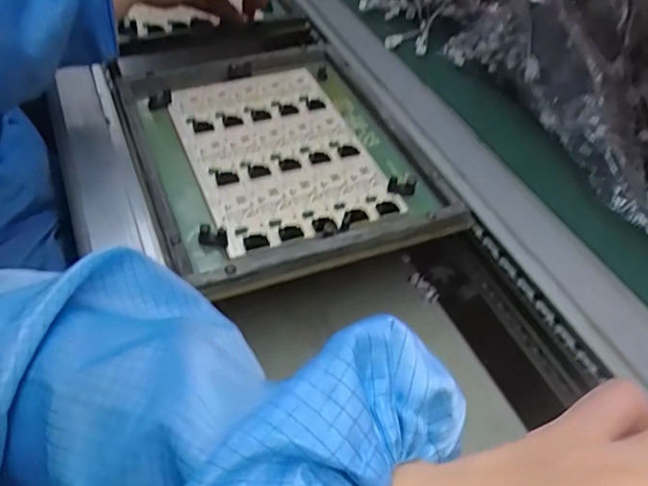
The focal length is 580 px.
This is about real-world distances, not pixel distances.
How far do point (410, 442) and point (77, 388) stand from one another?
0.127m

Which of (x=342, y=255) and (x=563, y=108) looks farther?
(x=563, y=108)

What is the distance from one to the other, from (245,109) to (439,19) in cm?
22.7

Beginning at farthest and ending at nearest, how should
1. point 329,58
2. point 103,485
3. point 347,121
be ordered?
point 329,58
point 347,121
point 103,485

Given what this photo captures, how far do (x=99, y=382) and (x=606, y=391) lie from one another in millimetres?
186

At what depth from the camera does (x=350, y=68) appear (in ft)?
1.684

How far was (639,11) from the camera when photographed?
478 millimetres

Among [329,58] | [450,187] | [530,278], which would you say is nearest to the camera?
[530,278]

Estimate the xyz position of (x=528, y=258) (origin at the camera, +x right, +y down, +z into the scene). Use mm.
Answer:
(136, 10, 387)

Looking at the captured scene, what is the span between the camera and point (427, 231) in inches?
15.56

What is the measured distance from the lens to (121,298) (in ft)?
0.948

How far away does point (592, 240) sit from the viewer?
16.93 inches

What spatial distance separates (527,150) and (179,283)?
31.9 centimetres

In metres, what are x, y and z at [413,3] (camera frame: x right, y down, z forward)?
(0.089, -0.240, 0.580)

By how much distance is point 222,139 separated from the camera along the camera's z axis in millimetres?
462

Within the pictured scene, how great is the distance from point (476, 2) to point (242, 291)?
1.365 ft

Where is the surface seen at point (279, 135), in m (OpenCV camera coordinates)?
(-0.036, -0.087, 0.466)

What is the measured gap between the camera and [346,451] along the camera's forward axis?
0.508ft

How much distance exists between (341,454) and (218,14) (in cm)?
53.4

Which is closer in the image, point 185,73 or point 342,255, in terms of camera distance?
point 342,255

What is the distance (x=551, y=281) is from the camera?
14.66 inches

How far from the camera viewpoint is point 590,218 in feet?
1.398

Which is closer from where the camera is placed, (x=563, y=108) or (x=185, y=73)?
(x=563, y=108)
